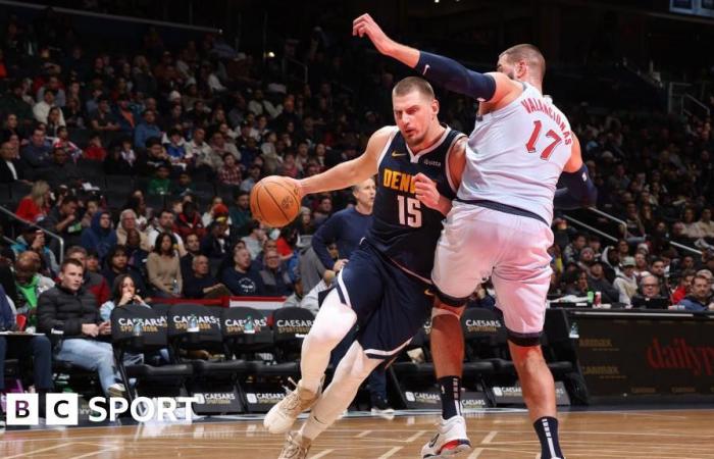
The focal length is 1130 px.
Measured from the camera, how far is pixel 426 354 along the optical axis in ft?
41.5

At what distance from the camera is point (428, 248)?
6.12m

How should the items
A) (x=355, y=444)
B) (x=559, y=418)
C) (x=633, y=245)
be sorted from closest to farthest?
(x=355, y=444)
(x=559, y=418)
(x=633, y=245)

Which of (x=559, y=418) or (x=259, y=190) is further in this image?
(x=559, y=418)

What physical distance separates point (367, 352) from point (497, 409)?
21.9 ft

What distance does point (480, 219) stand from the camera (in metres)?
5.53

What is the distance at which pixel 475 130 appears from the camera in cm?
566

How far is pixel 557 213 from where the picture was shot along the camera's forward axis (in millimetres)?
20953

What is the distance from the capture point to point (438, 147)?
611cm

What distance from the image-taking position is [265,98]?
2112cm

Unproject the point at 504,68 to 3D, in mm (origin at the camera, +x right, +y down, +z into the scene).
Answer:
(753, -820, 5793)

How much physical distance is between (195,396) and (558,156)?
21.3 feet

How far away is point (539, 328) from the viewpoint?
5.77 meters

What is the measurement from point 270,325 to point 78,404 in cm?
251

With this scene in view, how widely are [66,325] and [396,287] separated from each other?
5.55 meters

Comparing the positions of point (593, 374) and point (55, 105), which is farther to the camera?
point (55, 105)

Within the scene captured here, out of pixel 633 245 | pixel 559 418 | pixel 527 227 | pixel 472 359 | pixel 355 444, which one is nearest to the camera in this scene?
pixel 527 227

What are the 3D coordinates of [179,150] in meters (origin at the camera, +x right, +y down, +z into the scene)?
(-2.74, -1.22, 17.48)

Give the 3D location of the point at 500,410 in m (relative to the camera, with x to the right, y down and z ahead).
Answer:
(1.55, 1.96, 12.26)

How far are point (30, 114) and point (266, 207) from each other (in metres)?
11.4

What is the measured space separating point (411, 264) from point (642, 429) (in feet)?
14.1

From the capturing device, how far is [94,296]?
37.2 ft
